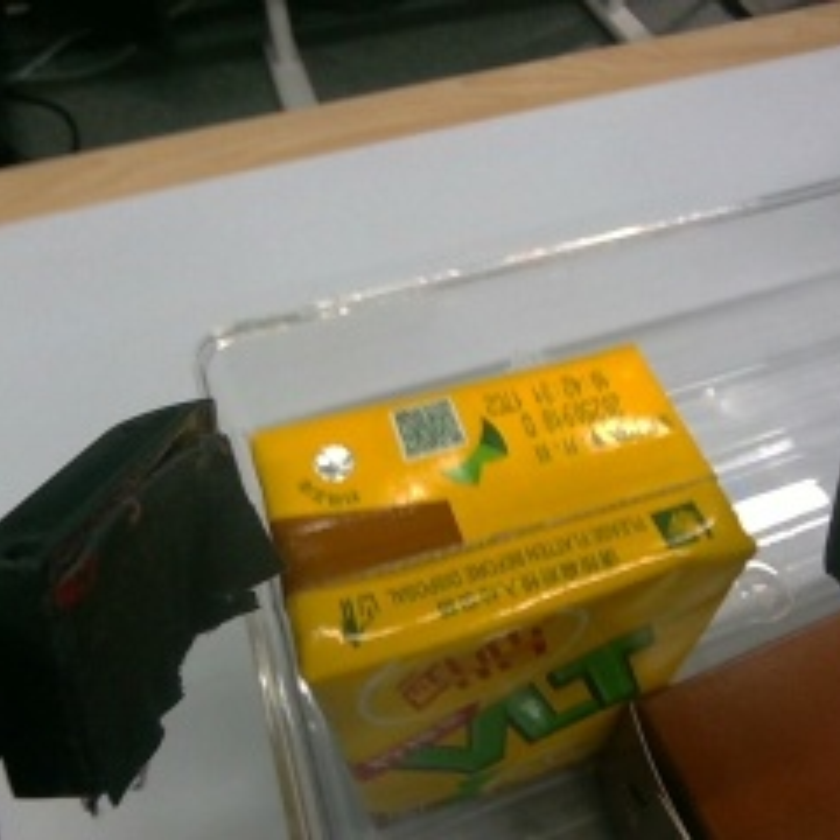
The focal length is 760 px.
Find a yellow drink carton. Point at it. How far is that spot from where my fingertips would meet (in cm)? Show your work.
Where the fingertips would meet: at (526, 434), depth ≈ 11.2 cm
Yellow drink carton: at (512, 540), depth ≈ 10.3 cm
Ahead = object depth - fingertip depth = 10.3 - 11.2 = -0.9 cm
Right of the fingertips ≈ -0.3 cm
Down from the fingertips ≈ 1.4 cm
Distance = √(ahead² + right² + down²) = √((-0.9)² + (-0.3)² + 1.4²) = 1.7 cm
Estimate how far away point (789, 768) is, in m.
0.134
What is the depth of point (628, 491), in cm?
10.8
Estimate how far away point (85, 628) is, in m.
0.065
